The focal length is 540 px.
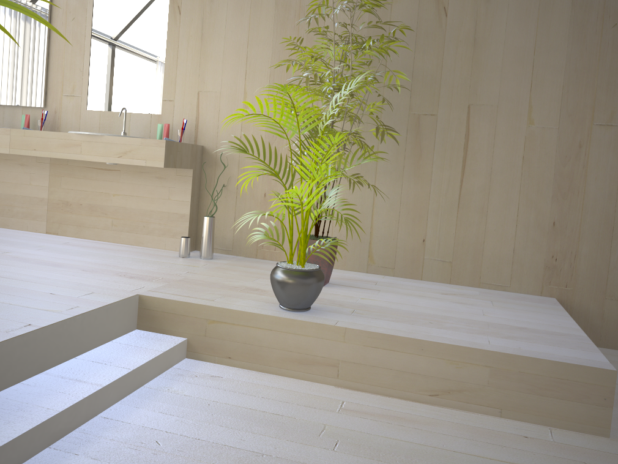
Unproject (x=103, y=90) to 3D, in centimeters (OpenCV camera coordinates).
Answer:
(-158, -109, 411)

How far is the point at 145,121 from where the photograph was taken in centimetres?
404

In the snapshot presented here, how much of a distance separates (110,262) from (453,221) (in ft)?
7.13

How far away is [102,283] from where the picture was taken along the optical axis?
109 inches

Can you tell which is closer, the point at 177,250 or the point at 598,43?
the point at 598,43

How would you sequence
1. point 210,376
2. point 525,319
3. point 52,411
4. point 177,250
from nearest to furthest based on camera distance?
point 52,411 < point 210,376 < point 525,319 < point 177,250

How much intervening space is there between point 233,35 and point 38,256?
197cm

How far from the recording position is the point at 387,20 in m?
3.51

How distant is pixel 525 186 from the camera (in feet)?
11.1

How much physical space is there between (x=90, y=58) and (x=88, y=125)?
52cm

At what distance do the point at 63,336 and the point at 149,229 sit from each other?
188 cm

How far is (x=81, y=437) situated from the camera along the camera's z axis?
180 cm

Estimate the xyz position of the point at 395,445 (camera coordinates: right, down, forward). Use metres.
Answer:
(0.30, 0.74, 1.92)

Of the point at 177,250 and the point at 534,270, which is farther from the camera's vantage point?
the point at 177,250

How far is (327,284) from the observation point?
3.22m

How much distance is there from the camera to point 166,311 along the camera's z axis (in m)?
2.58

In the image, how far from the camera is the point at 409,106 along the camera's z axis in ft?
11.6

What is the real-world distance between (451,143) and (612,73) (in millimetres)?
1013

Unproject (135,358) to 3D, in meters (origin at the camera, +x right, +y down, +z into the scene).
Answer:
(-0.71, 0.52, 2.26)

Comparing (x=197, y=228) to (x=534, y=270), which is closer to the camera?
(x=534, y=270)

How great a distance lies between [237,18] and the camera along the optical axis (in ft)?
12.4

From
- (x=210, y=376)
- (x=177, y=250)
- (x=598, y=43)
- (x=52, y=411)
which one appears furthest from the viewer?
(x=177, y=250)

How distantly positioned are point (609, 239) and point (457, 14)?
1.68 m
